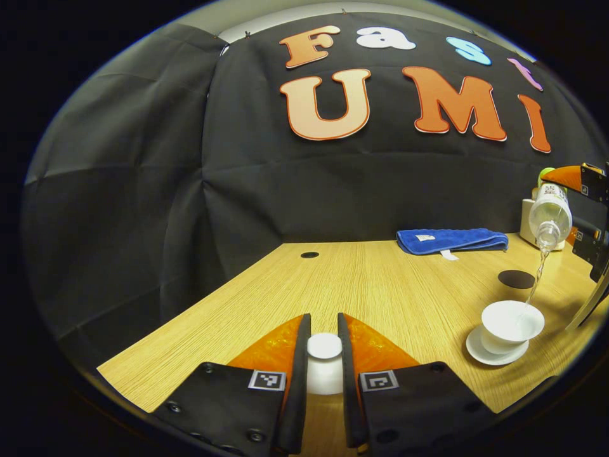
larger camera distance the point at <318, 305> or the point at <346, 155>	The point at <346, 155>.
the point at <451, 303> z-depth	0.249 m.
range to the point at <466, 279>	0.307 m.
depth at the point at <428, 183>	0.532 m.
